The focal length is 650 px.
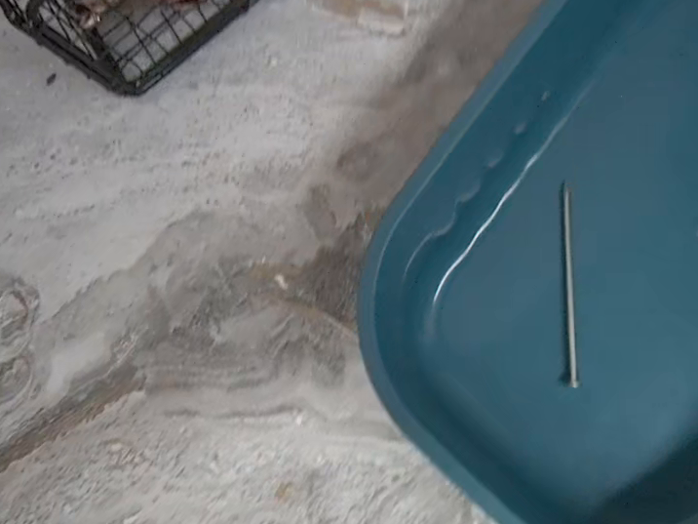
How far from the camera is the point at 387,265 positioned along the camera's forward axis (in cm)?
20.7

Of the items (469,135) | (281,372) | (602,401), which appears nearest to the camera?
(469,135)

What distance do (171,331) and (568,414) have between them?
0.17 meters

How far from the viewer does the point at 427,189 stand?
20.4 cm

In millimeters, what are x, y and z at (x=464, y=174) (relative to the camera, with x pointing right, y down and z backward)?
(41, -28, -225)

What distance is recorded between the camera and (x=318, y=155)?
0.28 metres

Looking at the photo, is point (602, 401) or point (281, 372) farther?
point (281, 372)

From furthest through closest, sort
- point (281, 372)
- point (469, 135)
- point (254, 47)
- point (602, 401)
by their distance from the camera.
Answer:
point (254, 47) → point (281, 372) → point (602, 401) → point (469, 135)

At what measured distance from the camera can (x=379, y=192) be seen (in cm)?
26.9

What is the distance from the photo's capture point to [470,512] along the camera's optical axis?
0.24 metres

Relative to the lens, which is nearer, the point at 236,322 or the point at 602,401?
the point at 602,401

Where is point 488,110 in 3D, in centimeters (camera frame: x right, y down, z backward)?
(4.5, -4.4, -20.5)

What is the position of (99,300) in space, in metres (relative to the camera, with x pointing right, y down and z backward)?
(-0.105, 0.016, -0.292)

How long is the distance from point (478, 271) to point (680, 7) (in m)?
0.12

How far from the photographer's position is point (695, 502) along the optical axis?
0.23 meters

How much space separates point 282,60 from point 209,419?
0.14 metres

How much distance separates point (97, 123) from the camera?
0.30 metres

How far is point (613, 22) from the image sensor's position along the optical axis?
242 mm

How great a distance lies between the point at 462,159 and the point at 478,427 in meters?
0.10

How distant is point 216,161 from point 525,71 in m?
0.14

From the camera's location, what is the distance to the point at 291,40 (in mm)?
286

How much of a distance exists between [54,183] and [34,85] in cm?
4.4

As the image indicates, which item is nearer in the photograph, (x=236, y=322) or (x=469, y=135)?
(x=469, y=135)
